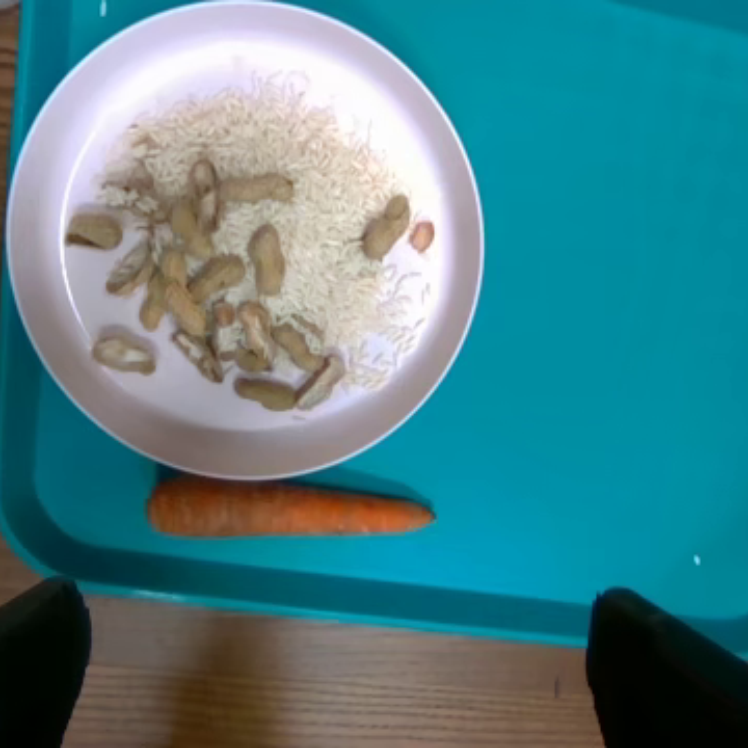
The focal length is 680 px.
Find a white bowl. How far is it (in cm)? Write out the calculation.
Position in the image: (198, 50)
Edges: (7, 241), (483, 241)
Size in pixels = 483 - 7 = 476 px
True size ≈ 18.5 cm
Depth = focal length · true size / size in pixels = 680 · 18.5 / 476 = 26.4 cm
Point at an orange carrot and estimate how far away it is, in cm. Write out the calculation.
Position in the image: (202, 508)
Edges: (148, 503), (428, 523)
Size in pixels = √((428 - 148)² + (523 - 503)²) = 281 px
True size ≈ 12.6 cm
Depth = focal length · true size / size in pixels = 680 · 12.6 / 281 = 30.5 cm
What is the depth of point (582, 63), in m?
0.279
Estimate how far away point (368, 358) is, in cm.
29.6
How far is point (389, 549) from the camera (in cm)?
33.0
